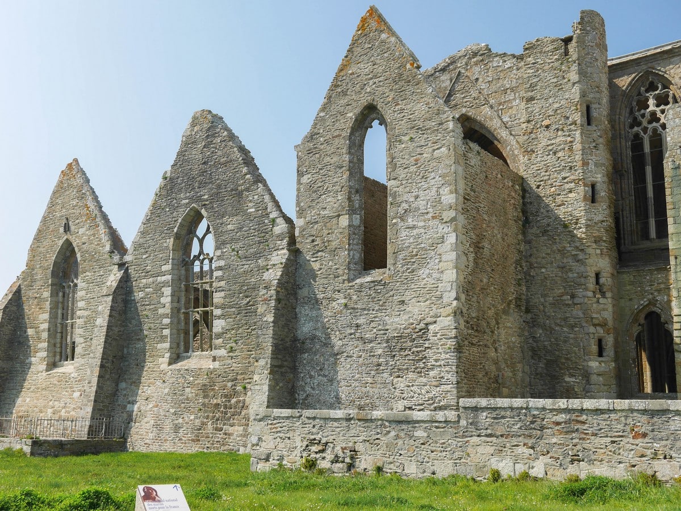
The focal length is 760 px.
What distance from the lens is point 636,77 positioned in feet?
58.1

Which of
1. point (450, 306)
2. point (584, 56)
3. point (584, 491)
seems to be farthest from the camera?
point (584, 56)

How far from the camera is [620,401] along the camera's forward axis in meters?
10.2

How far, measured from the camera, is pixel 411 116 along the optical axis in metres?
16.0

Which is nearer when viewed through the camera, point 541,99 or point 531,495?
point 531,495

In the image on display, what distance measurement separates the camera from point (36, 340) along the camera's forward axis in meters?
23.0

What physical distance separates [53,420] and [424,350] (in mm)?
10644

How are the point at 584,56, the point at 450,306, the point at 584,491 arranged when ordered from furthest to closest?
the point at 584,56
the point at 450,306
the point at 584,491

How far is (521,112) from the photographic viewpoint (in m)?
17.6

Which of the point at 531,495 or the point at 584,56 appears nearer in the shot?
the point at 531,495

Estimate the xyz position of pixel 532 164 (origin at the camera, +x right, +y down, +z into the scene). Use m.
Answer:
(4.33, -2.05, 17.09)

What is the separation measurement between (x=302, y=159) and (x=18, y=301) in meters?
11.8

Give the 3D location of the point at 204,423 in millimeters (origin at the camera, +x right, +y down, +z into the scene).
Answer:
(-3134, 3875, 17516)

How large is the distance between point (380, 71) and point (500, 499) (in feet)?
34.0

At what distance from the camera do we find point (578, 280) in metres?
16.0

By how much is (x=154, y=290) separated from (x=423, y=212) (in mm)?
8231

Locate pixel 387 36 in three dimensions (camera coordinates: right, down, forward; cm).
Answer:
(106, -490, 1698)

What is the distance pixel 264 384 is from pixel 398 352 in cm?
301

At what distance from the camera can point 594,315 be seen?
1568cm

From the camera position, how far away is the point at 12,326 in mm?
23578

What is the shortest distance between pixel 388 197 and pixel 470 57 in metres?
5.54

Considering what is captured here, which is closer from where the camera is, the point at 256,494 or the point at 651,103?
the point at 256,494

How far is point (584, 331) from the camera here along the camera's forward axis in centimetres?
1565
